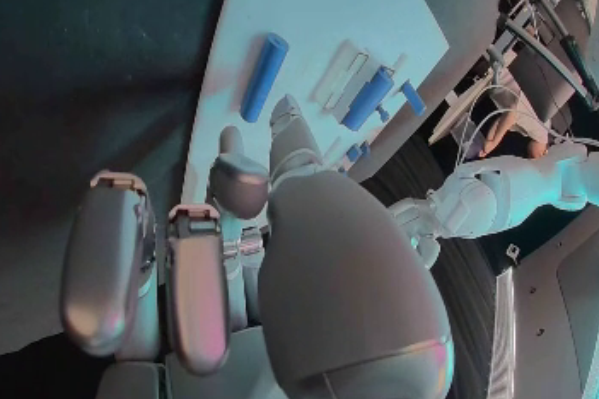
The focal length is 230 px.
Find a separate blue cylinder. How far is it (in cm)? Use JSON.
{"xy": [272, 53], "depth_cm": 11.8}
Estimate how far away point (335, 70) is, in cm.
17.8
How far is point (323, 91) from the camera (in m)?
0.193
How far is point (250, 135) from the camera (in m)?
0.185
